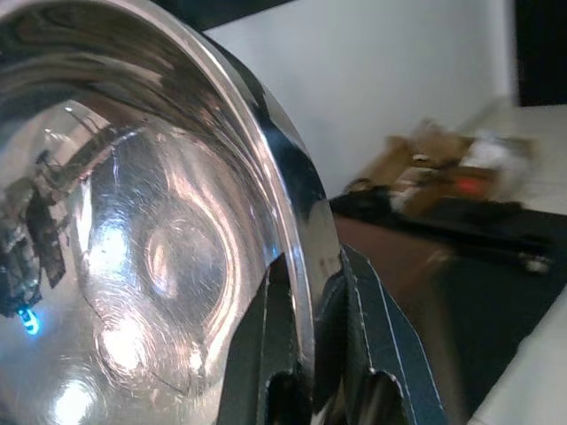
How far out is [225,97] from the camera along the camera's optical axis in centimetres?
7.1

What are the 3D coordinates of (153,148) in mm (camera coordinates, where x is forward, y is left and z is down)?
(126, 47, -22)

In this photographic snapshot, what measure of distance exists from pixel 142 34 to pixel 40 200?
9.6 centimetres

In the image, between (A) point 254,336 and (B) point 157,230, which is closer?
(A) point 254,336

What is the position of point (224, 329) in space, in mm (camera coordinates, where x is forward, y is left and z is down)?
(119, 21, 39)

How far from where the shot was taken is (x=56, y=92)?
127 mm

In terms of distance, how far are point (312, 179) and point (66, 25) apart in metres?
0.077

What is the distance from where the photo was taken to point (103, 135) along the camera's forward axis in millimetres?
133

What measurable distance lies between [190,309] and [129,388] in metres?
0.042

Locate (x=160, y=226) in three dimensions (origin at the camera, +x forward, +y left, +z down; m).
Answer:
(0.130, 0.045, 0.006)

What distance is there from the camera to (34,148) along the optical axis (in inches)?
5.40

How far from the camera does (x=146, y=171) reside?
0.130 m

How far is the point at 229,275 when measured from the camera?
0.118 metres

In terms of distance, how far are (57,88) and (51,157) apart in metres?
0.028

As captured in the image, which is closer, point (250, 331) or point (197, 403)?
point (250, 331)

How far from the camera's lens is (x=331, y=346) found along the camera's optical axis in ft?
0.239

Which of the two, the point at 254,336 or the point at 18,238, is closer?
the point at 254,336

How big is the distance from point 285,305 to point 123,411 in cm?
10.2

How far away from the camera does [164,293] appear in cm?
13.1

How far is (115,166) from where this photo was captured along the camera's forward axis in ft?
0.443

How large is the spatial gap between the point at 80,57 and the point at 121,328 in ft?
0.317
